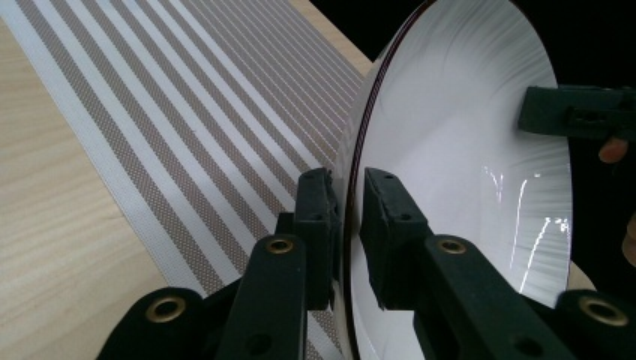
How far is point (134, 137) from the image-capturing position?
0.753 ft

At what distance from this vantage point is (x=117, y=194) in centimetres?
20.3

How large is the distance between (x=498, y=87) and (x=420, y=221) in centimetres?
13.9

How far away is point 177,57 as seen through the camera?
0.960 ft

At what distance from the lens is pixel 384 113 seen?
0.134 meters

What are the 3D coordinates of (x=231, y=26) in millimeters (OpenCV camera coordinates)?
(-94, -167, 351)

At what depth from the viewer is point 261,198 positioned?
24.3 centimetres

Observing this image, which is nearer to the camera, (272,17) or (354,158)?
(354,158)

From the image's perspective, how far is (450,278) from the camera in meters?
0.060

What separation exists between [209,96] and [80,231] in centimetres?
14.6

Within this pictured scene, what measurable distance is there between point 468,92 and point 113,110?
23.8 cm

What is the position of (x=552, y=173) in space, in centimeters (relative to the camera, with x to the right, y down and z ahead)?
(14.1, -0.4, 19.4)

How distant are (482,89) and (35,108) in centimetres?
27.7

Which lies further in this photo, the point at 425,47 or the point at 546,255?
the point at 546,255

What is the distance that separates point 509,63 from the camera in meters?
0.171

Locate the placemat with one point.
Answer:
[186, 113]

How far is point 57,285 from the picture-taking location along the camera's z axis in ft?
0.542

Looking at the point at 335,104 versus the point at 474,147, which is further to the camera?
the point at 335,104
